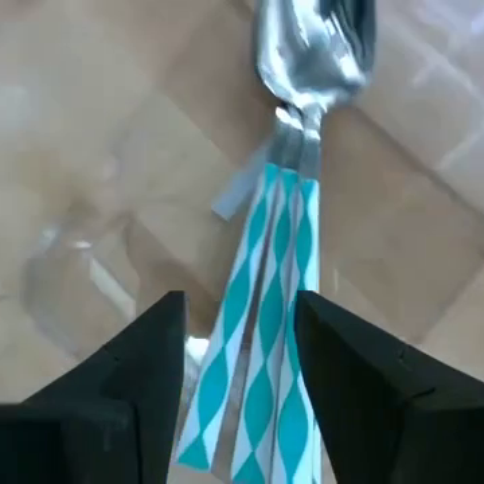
The lateral correction needed for the teal-and-white patterned handle seen at (x=296, y=438) is to the right.
The up/down offset of the teal-and-white patterned handle seen at (x=296, y=438) from the tool axis, in the gripper frame, is sixty-nine millimetres down.
